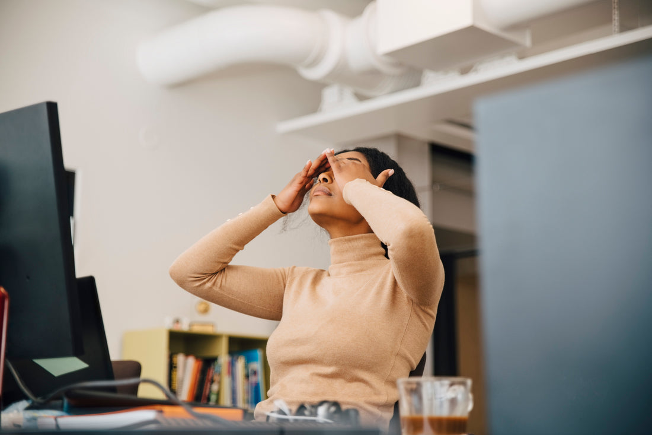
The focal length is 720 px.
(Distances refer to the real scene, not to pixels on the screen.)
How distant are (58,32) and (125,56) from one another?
40 centimetres

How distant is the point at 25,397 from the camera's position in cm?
103

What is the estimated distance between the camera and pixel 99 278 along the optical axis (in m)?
3.62

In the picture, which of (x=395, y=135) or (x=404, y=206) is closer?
(x=404, y=206)

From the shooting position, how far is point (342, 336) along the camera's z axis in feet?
4.59

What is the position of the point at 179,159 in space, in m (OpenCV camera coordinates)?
(-0.84, -0.33, 4.11)

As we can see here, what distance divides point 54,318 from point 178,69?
318 centimetres

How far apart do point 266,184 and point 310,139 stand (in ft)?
1.59

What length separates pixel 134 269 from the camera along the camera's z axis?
379 centimetres

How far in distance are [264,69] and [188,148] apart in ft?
2.52

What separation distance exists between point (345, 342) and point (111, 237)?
102 inches

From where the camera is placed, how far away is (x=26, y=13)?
11.6ft

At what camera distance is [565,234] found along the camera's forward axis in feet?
1.54

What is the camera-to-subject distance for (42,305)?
35.1 inches

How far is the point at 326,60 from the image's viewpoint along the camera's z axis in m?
3.72

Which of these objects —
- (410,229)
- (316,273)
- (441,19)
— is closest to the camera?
(410,229)

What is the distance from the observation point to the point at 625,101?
458 millimetres

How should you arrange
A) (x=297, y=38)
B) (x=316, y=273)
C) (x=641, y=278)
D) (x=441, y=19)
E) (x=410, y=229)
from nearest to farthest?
(x=641, y=278) < (x=410, y=229) < (x=316, y=273) < (x=441, y=19) < (x=297, y=38)

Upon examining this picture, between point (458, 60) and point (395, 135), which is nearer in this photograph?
point (458, 60)

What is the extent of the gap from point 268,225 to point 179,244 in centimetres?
235

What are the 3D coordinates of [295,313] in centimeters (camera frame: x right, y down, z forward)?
(-6, 20, 152)

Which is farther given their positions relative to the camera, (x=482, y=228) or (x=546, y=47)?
(x=546, y=47)

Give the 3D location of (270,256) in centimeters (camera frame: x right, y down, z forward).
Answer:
(-28, 20, 364)
